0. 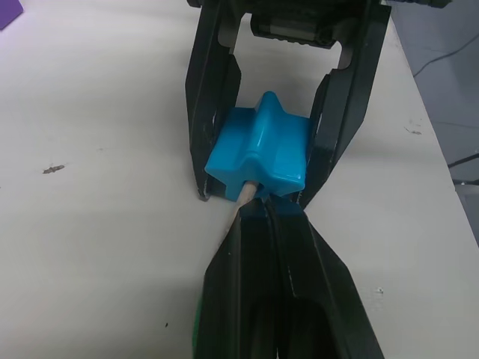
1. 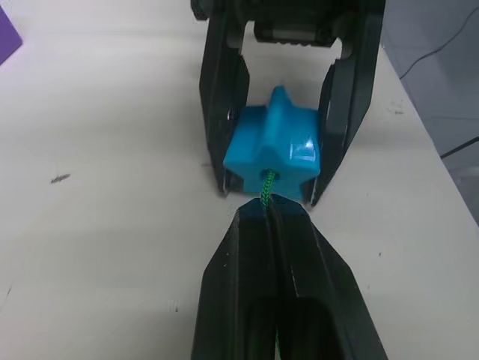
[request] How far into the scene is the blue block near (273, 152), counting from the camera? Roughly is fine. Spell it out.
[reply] four inches
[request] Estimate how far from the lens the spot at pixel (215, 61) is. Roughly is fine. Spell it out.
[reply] four inches
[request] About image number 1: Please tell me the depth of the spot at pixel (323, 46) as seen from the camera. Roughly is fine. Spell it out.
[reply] five inches
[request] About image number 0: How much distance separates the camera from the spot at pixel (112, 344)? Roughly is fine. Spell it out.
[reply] three inches
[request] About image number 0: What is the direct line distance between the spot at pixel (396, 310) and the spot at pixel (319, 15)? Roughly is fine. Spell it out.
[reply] four inches
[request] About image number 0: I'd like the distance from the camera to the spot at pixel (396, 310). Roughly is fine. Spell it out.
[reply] four inches
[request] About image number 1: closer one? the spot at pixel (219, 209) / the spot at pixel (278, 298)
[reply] the spot at pixel (278, 298)
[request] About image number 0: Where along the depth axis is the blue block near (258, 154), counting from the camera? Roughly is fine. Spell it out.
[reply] three inches
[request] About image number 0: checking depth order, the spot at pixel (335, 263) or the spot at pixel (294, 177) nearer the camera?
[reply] the spot at pixel (335, 263)
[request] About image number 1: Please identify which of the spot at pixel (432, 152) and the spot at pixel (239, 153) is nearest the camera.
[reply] the spot at pixel (239, 153)
